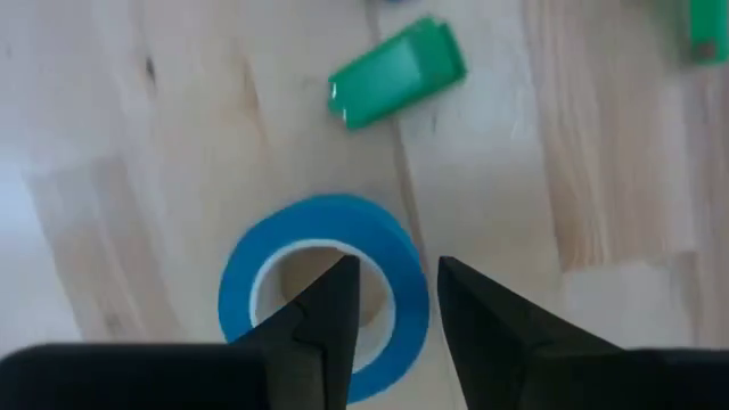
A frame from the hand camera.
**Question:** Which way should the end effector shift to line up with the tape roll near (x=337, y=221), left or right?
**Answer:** Hmm, left.

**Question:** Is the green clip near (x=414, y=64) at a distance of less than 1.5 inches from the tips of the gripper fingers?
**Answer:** No.

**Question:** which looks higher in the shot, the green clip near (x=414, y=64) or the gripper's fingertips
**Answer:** The green clip near (x=414, y=64) is higher in the shot.

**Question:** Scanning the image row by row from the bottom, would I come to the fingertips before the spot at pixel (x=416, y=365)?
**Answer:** No.

